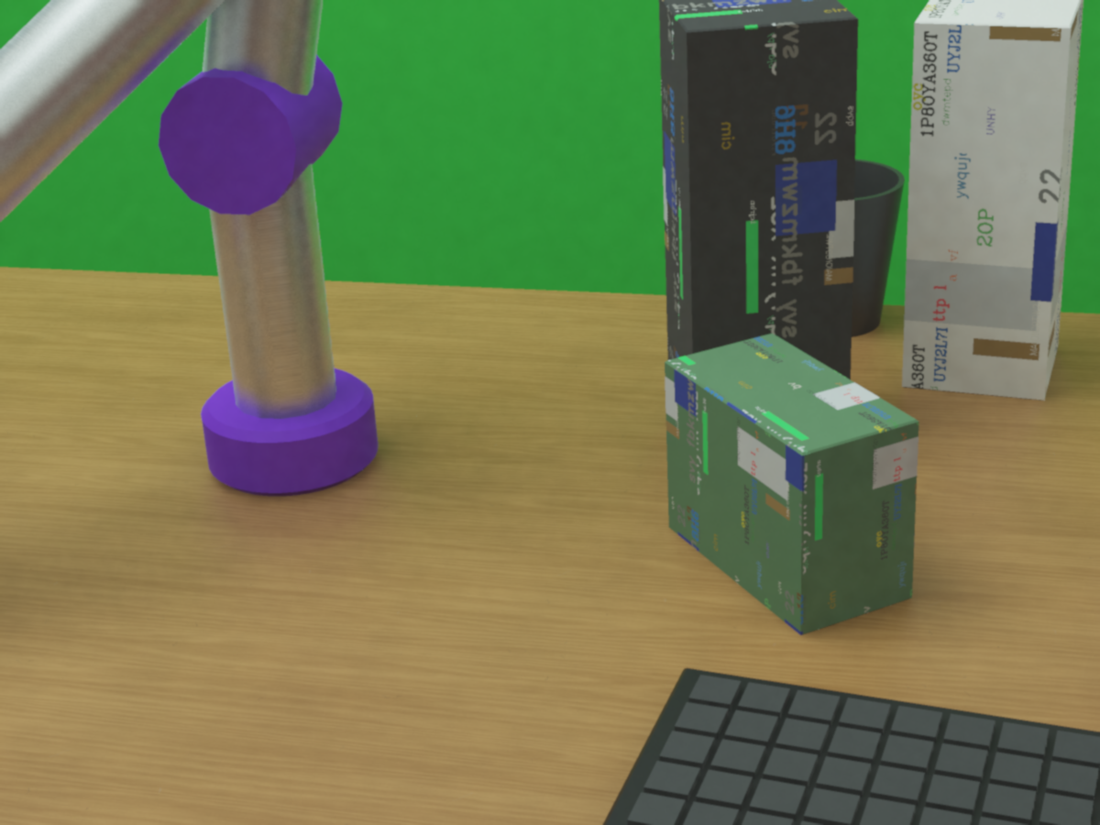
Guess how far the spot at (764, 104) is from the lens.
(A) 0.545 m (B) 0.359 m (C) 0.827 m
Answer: C
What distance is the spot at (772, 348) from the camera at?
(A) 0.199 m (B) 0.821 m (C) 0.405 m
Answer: B
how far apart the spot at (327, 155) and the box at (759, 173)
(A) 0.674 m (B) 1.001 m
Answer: A
